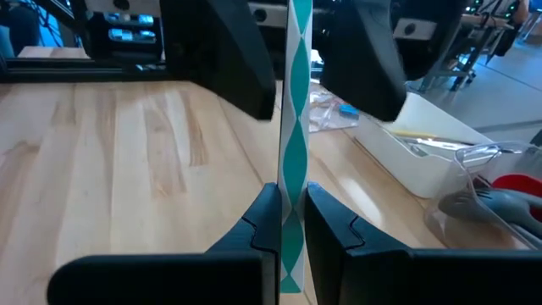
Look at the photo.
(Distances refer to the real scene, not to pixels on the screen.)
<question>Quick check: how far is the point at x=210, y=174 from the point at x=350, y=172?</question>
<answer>Roughly 21.8 cm.</answer>
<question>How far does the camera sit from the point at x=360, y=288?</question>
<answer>Roughly 5.6 cm.</answer>
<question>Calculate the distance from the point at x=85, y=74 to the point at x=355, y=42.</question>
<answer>Roughly 58.0 cm.</answer>
